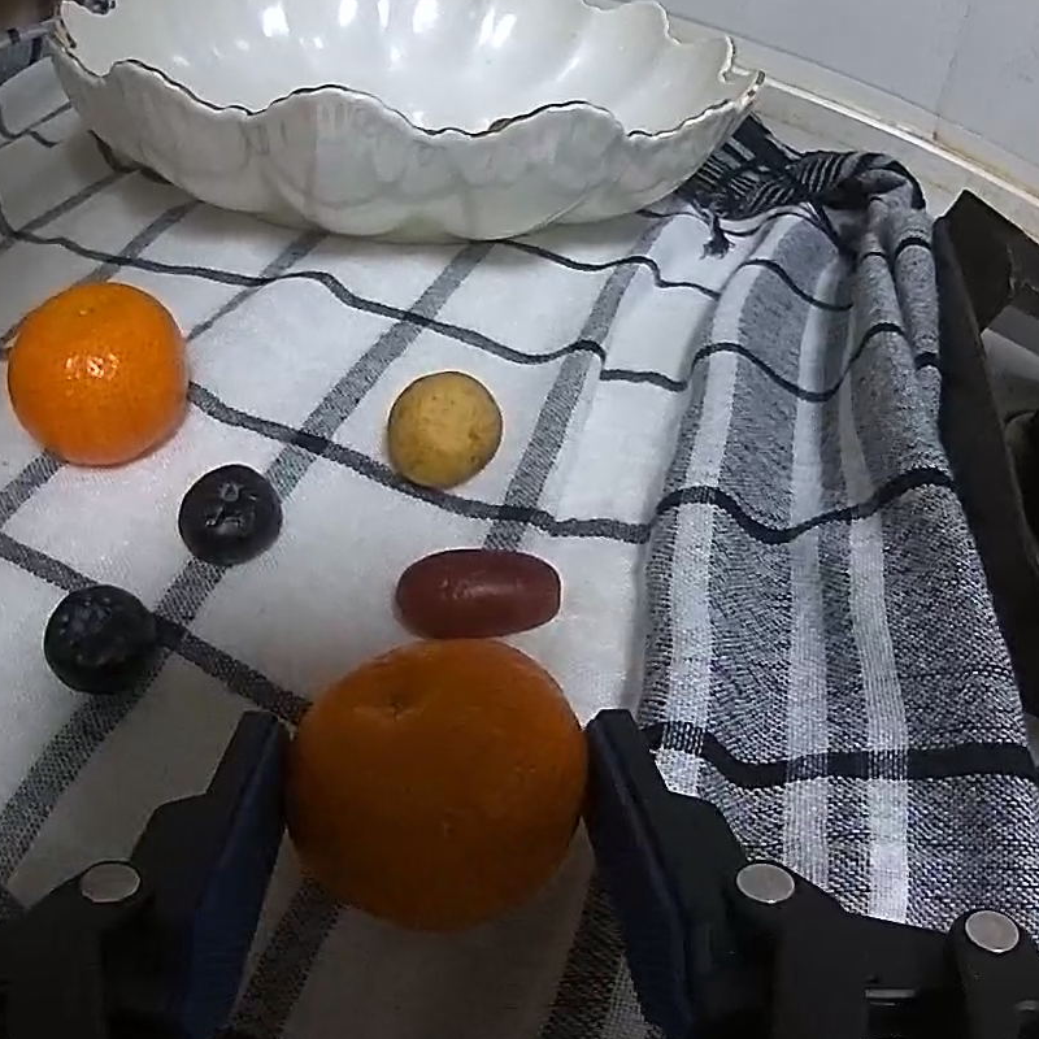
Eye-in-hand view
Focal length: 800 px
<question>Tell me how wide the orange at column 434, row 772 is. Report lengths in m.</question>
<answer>roughly 0.041m</answer>
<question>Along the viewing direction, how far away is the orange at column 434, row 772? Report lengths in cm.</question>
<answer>roughly 10.1cm</answer>
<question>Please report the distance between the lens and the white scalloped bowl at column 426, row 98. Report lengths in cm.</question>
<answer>roughly 35.2cm</answer>
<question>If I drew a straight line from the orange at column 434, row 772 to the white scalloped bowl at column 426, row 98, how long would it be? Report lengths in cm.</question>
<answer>roughly 34.4cm</answer>
